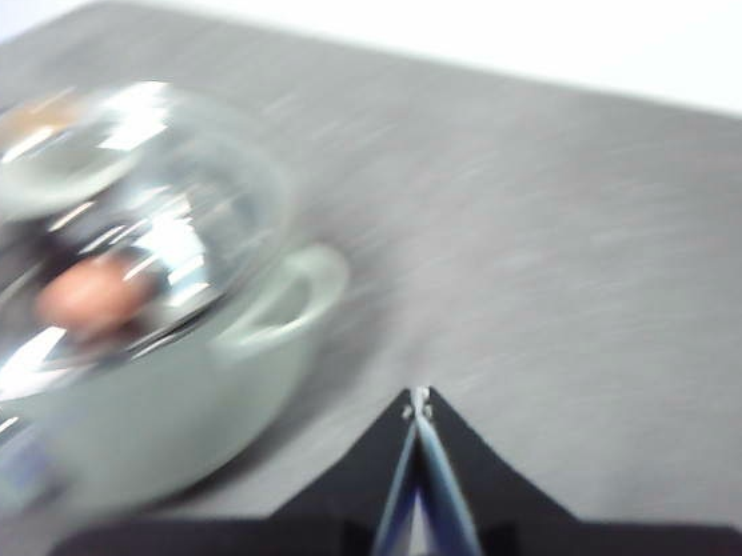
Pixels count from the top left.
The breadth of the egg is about 5 cm.
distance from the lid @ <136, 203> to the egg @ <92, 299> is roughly 9 cm
